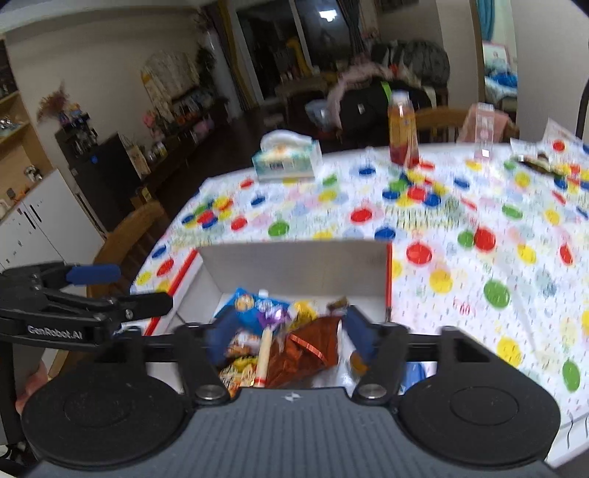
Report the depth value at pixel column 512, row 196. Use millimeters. 445 mm
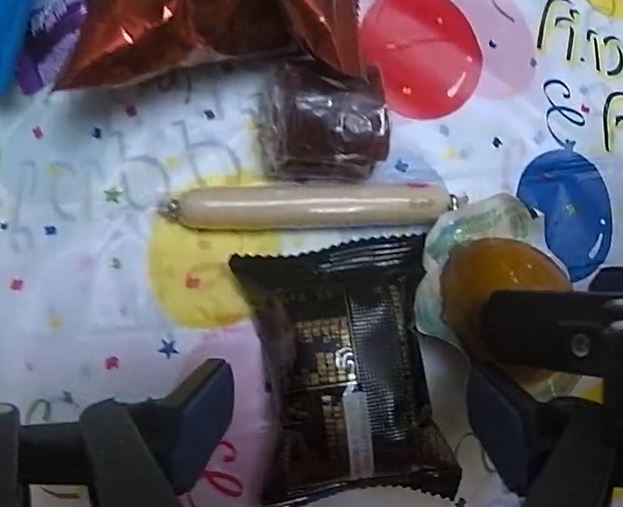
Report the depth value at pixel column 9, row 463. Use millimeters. 79 mm
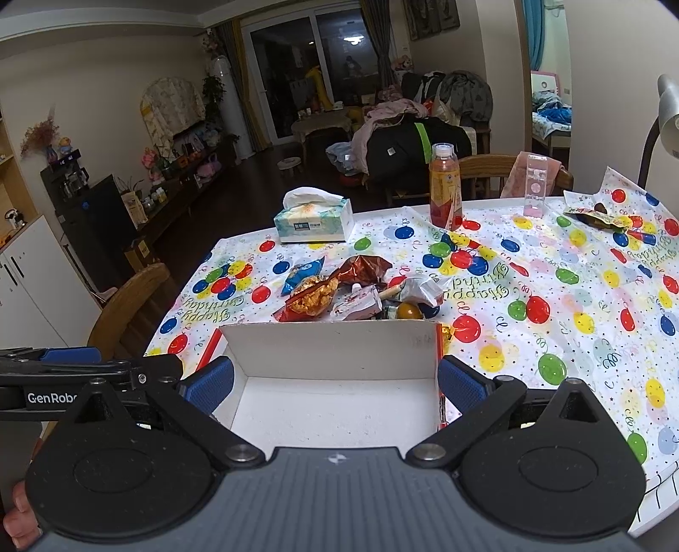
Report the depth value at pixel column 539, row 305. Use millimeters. 418 mm
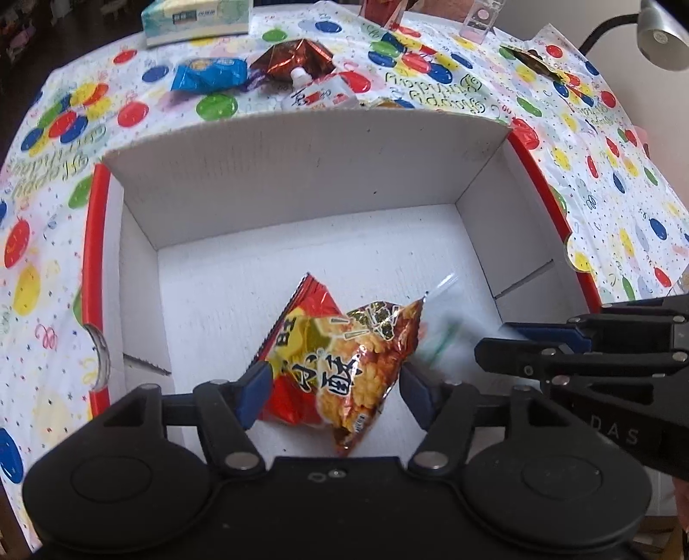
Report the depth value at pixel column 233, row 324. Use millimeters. 218 mm
